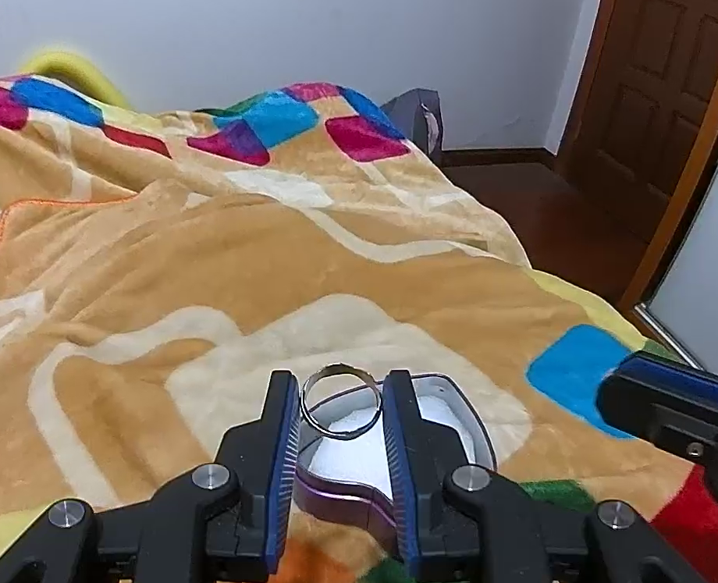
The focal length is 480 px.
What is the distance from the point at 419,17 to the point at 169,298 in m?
1.566

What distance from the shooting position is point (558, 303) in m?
0.371

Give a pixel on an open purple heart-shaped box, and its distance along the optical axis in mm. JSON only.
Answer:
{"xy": [349, 461], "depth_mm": 229}

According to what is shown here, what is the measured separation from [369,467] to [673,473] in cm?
19.1

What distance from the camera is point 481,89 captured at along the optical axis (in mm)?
1820

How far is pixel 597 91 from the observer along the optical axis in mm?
1827

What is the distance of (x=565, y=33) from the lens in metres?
1.802

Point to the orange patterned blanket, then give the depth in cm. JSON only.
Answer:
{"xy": [124, 263], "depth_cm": 31.7}

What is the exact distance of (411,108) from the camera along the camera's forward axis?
57.92 inches

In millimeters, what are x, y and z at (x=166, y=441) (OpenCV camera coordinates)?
(-102, 81, 233)

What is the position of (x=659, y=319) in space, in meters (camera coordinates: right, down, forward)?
(0.873, 0.092, 1.197)

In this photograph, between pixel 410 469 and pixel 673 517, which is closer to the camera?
pixel 410 469

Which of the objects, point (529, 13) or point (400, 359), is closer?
point (400, 359)

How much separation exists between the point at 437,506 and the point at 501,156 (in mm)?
2236

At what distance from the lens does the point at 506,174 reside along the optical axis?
2077mm

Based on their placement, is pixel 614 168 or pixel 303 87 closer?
pixel 303 87

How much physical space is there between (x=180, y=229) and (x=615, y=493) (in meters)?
0.340

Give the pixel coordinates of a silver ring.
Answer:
(340,399)

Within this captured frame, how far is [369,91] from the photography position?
1.608 metres

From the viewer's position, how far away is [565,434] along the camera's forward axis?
0.268m
